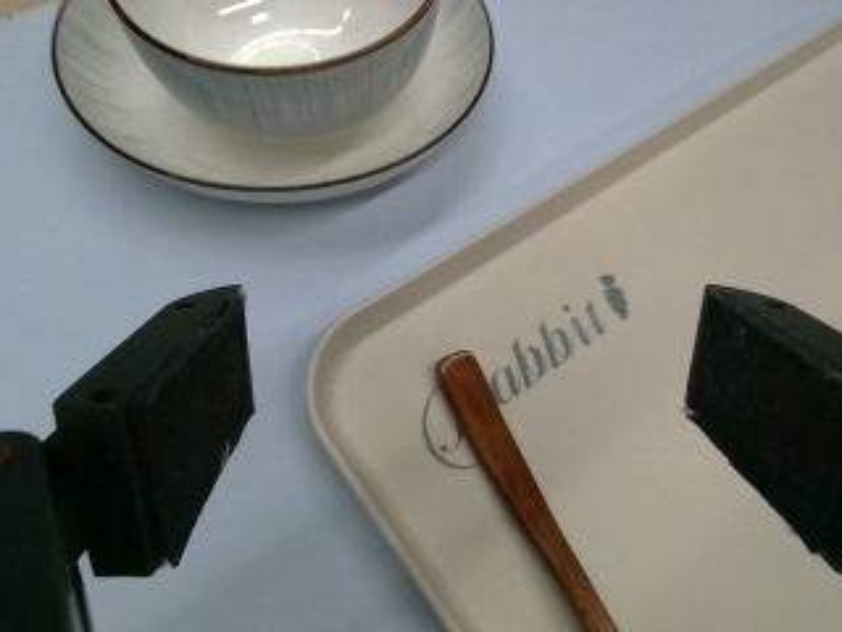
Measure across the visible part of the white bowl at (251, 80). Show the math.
Real size ≈ 8.7 cm
Edge pixels: (151, 68), (414, 68)
Size in pixels = 414 - 151 = 263 px
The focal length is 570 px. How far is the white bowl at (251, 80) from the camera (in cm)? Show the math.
Distance = focal length * real size / size in pixels = 570 * 8.7 / 263 = 18.9 cm
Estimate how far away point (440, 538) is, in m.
0.179
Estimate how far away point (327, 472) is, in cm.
18.8
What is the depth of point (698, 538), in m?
0.187
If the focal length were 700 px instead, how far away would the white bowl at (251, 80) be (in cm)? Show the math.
Distance = focal length * real size / size in pixels = 700 * 8.7 / 263 = 23.2 cm
